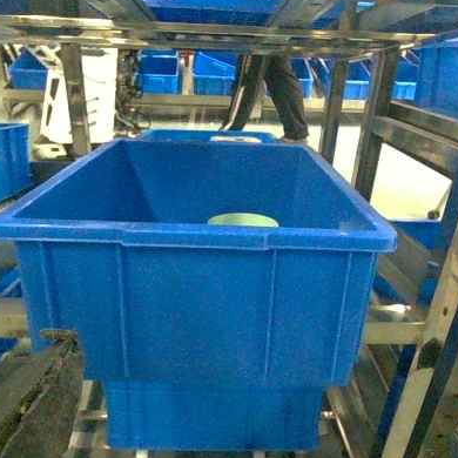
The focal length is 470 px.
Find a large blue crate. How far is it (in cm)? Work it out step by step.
Pixel: (169, 297)
Edge pixels: (19, 256), (373, 268)
Size in pixels = √((373 − 19)² + (268 − 256)²) = 354 px
Real size ≈ 31.1 cm
Distance from the camera = focal length × real size / size in pixels = 470 × 31.1 / 354 = 41.3 cm
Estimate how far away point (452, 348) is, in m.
0.722
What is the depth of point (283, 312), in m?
0.433
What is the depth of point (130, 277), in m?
0.413
